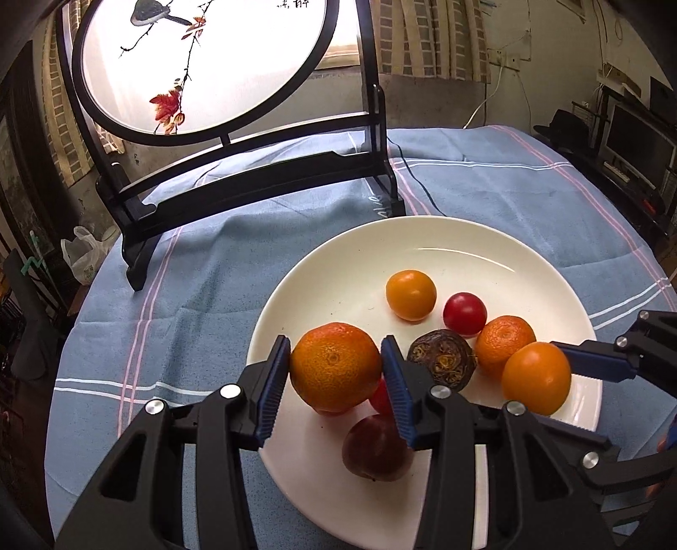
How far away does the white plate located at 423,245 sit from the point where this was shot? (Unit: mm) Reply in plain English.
The z-distance from the camera to the white plate located at 423,245 is 223 mm.
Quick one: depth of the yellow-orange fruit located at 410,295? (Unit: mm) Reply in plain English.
From the viewpoint of this photo, the yellow-orange fruit located at 410,295 is 171 mm away.
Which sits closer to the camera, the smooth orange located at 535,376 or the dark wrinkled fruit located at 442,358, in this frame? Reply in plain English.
In the depth comparison of the smooth orange located at 535,376 and the dark wrinkled fruit located at 442,358, the closer one is the smooth orange.
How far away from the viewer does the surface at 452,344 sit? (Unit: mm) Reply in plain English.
Looking through the camera, the surface at 452,344 is about 145 mm away.
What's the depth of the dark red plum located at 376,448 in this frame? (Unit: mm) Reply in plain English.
The dark red plum located at 376,448 sits 105 mm from the camera.
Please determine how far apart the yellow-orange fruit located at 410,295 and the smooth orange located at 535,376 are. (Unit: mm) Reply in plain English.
The direct distance between the yellow-orange fruit located at 410,295 and the smooth orange located at 535,376 works out to 102 mm.
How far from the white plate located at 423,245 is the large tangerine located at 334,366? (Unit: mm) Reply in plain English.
The large tangerine located at 334,366 and the white plate located at 423,245 are 158 mm apart.
